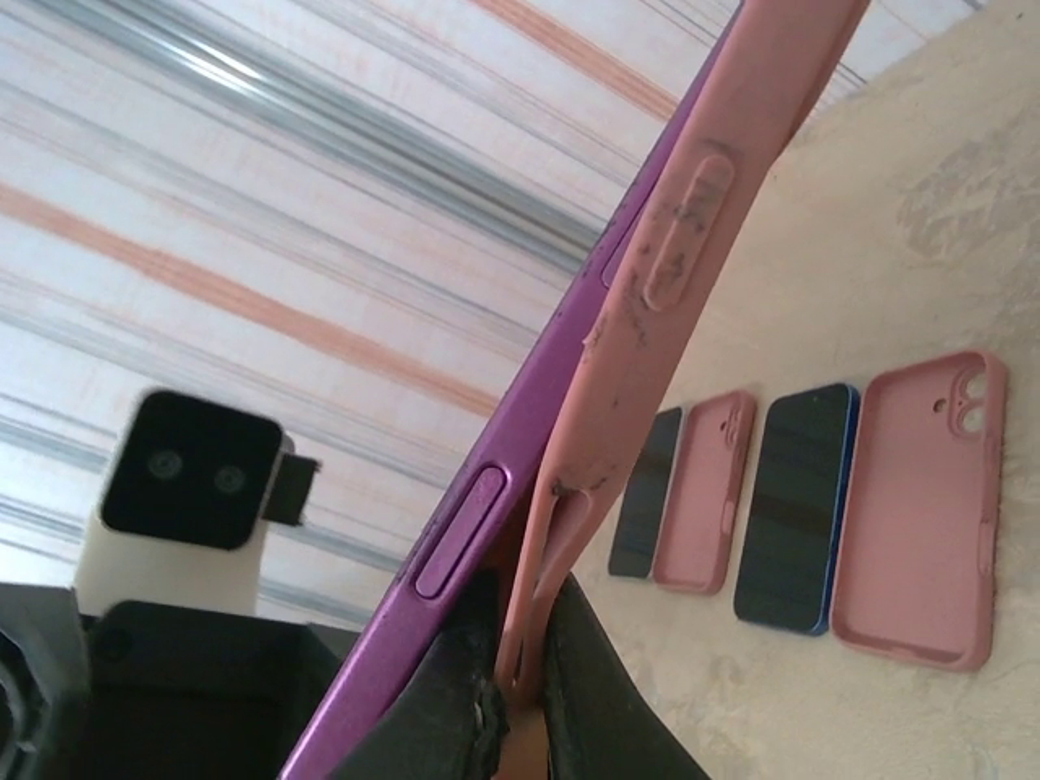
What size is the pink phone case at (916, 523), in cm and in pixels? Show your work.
Actual span ~ 15.1 cm
Edges: (909, 661), (926, 362)
Span in the image = sqrt((926 - 909)**2 + (661 - 362)**2) = 299 px
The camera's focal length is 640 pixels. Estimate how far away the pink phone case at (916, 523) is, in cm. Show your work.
Distance from the camera = focal length * actual span / span in the image = 640 * 15.1 / 299 = 32.3 cm
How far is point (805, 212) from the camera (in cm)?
50.4
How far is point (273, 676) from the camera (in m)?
0.164
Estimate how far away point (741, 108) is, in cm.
6.3
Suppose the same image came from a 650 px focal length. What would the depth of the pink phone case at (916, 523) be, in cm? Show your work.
Distance from the camera = focal length * actual span / span in the image = 650 * 15.1 / 299 = 32.8 cm
